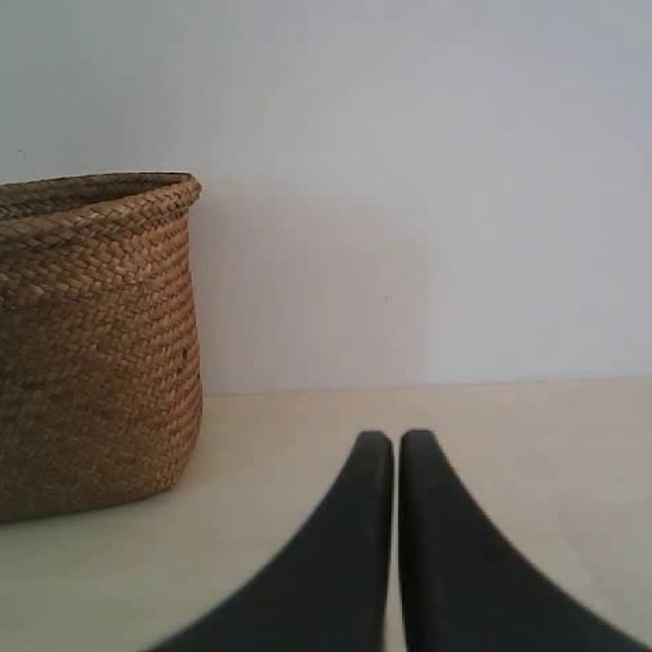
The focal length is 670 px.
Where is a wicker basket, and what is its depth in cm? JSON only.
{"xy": [87, 383], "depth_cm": 47.6}
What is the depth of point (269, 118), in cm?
59.6
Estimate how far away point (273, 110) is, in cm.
59.3
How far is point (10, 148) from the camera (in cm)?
60.7
